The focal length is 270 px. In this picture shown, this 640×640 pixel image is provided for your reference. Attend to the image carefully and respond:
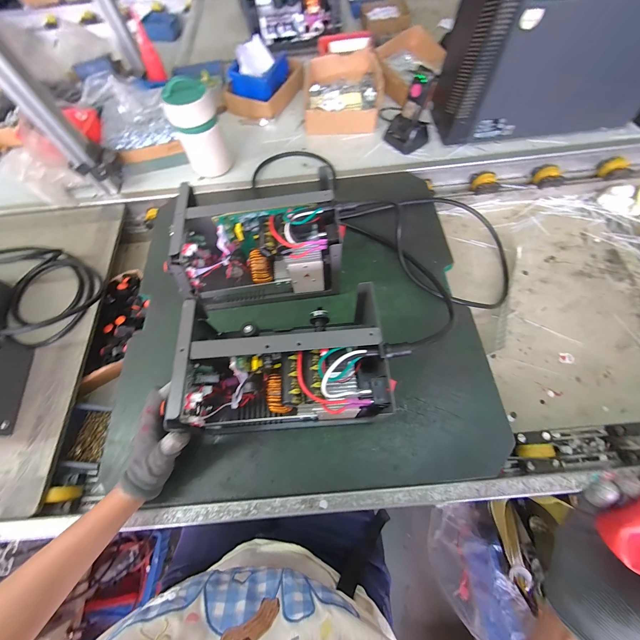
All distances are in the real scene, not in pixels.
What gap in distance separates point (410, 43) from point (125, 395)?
1.057 m

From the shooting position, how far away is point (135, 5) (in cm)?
121.8

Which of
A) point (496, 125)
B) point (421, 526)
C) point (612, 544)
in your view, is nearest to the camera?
point (612, 544)

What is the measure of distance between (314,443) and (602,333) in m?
0.591

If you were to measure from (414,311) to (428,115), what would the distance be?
57.4cm

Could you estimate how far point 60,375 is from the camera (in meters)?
0.471

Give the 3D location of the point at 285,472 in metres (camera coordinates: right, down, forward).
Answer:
(-0.049, 0.212, 0.382)

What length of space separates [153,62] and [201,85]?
0.436 meters

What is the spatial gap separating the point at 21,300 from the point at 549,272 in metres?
1.094

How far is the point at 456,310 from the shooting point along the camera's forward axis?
45.7cm

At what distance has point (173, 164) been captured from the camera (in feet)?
2.198

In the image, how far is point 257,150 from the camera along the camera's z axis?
26.60 inches

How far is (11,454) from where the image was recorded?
0.420 meters

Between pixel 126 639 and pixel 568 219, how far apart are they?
97.1 centimetres

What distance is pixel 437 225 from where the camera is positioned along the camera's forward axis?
1.803ft

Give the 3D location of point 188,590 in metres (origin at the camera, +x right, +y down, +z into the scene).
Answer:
(-0.127, 0.262, 0.265)

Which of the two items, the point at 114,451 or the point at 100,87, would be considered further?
the point at 100,87

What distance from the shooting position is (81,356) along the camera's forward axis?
485mm

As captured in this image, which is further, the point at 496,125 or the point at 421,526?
the point at 421,526

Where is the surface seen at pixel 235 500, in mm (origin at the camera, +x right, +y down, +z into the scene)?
(-116, 246, 374)

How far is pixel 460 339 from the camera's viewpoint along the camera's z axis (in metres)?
0.439

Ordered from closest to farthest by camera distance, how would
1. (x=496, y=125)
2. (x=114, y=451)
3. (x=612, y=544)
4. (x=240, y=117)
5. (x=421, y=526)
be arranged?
(x=612, y=544) → (x=114, y=451) → (x=496, y=125) → (x=240, y=117) → (x=421, y=526)

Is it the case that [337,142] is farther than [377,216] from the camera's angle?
Yes
